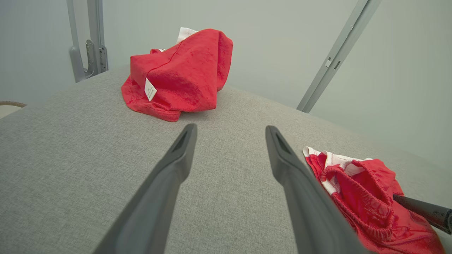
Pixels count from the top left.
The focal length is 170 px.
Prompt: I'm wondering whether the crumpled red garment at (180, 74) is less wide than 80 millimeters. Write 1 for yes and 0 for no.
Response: 0

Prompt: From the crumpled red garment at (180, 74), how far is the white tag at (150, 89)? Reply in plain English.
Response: Just about 51 millimeters.

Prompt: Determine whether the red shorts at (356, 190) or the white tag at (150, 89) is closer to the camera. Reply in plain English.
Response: It looks like the red shorts is nearer.

